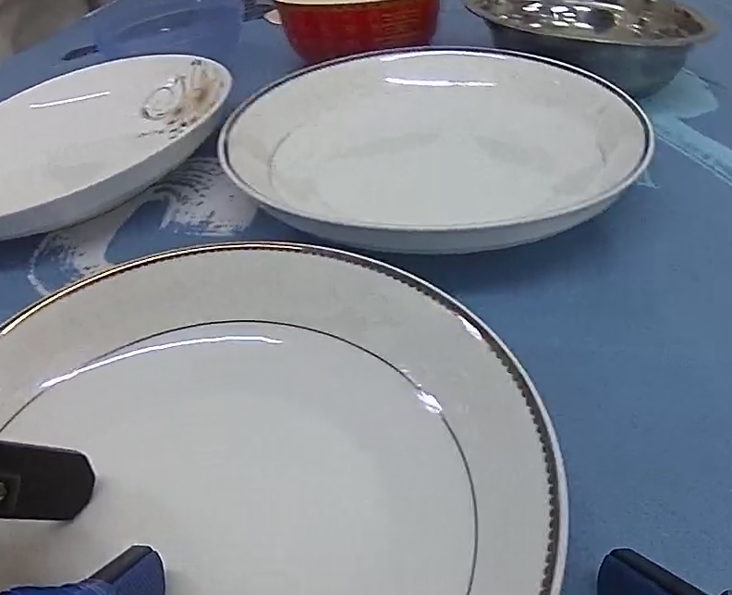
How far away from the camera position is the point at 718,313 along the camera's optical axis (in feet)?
0.708

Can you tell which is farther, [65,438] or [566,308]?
[566,308]

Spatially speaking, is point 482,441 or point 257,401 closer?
point 482,441

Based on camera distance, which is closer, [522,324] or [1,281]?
[522,324]

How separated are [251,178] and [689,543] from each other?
0.204 meters

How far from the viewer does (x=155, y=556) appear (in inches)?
5.45

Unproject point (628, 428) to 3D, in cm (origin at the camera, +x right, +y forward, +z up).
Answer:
(7.3, 18.1, -3.6)

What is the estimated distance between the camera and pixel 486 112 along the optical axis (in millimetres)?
323

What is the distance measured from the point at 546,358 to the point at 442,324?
43mm

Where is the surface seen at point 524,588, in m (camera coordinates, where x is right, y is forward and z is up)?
(0.030, 0.122, -0.055)

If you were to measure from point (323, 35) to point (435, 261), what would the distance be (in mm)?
190

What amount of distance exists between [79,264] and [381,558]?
192 millimetres

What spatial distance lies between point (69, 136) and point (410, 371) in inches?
11.20

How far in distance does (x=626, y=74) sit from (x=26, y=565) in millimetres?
339

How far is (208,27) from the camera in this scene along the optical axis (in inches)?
17.09

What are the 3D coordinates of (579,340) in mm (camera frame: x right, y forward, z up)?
(67, 211, -12)

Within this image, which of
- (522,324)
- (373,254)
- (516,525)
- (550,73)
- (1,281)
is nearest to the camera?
(516,525)

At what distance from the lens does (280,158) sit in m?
0.299

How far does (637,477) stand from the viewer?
168mm

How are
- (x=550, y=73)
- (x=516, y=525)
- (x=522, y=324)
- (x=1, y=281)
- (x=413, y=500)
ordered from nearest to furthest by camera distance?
(x=516, y=525), (x=413, y=500), (x=522, y=324), (x=1, y=281), (x=550, y=73)

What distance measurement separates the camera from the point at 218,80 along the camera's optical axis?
0.346 meters

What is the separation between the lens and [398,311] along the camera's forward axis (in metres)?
0.191

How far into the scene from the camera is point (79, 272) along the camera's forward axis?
26.9 cm
